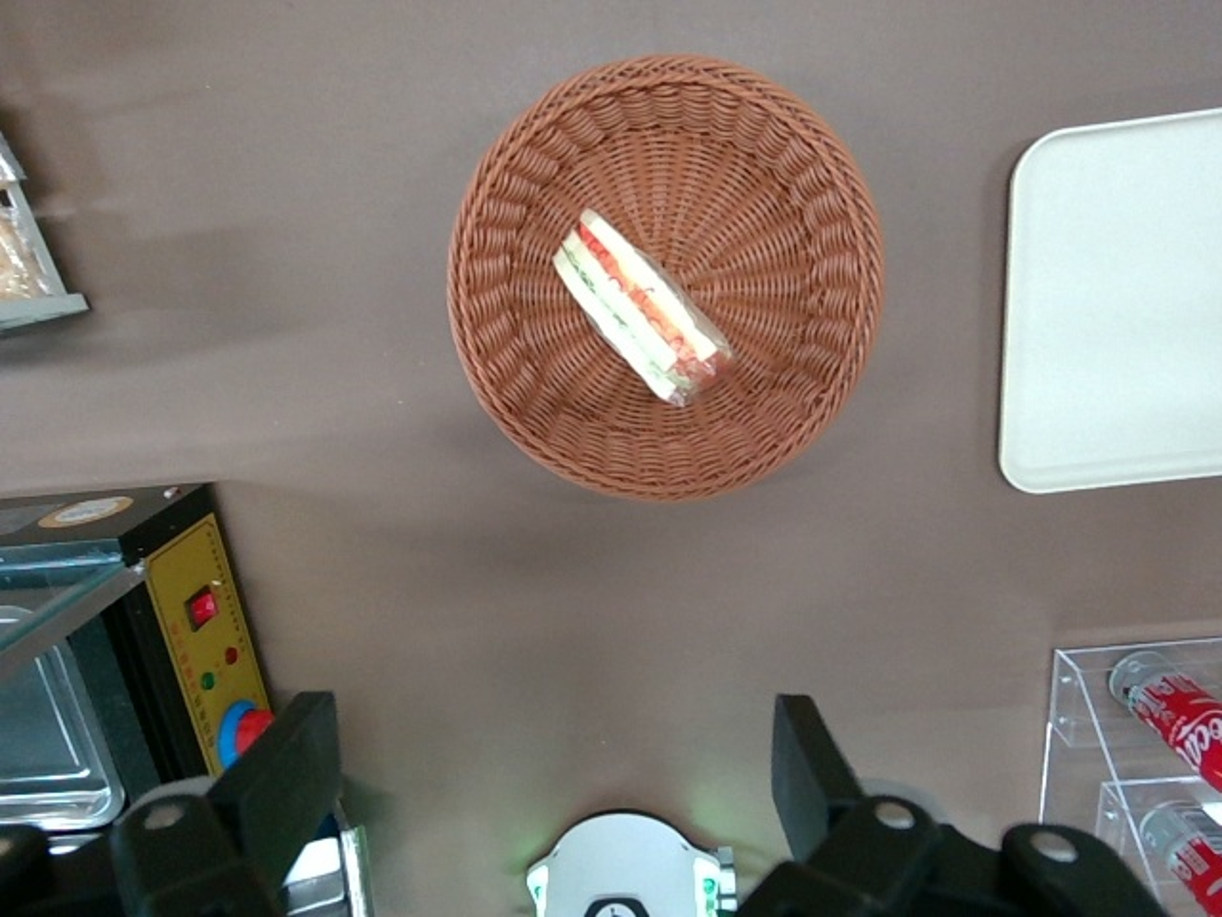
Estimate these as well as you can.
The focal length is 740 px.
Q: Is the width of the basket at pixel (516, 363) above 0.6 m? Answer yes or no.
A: No.
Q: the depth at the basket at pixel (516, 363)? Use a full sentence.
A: Measured from the camera, the basket at pixel (516, 363) is 0.548 m away.
